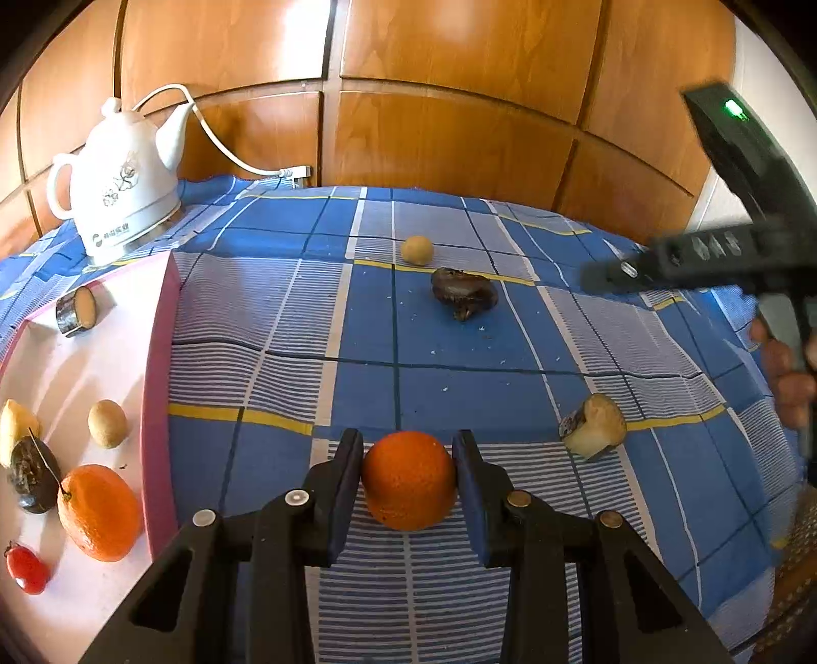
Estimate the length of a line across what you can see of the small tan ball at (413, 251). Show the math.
Real size ≈ 2.8 cm
Opposite edges: (400, 251), (433, 251)
Size in pixels = 433 - 400 = 33 px
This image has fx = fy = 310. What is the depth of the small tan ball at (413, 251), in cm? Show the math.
Depth = focal length × real size / size in pixels = 310 × 2.8 / 33 = 26.3 cm
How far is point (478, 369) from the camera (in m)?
0.188
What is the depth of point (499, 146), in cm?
38.1
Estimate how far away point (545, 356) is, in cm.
20.5
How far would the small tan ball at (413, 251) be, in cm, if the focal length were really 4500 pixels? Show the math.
Depth = focal length × real size / size in pixels = 4500 × 2.8 / 33 = 381.8 cm
